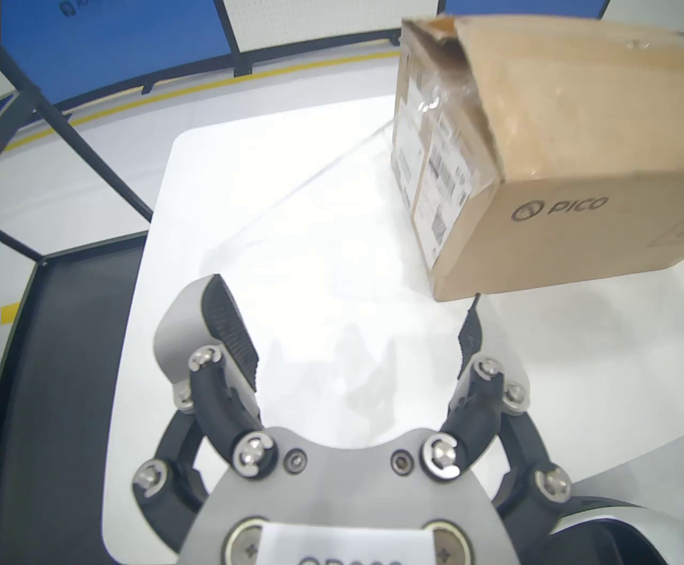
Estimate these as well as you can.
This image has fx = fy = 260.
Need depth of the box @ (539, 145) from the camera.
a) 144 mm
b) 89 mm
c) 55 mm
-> a
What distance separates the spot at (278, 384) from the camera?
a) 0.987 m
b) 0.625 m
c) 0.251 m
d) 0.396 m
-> c
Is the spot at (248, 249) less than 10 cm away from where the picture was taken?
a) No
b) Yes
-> a
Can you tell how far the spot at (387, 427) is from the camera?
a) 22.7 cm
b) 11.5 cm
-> a
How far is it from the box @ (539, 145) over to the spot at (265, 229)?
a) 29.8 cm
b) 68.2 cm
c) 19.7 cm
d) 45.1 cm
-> a
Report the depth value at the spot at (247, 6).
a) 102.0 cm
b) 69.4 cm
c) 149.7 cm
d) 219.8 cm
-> c
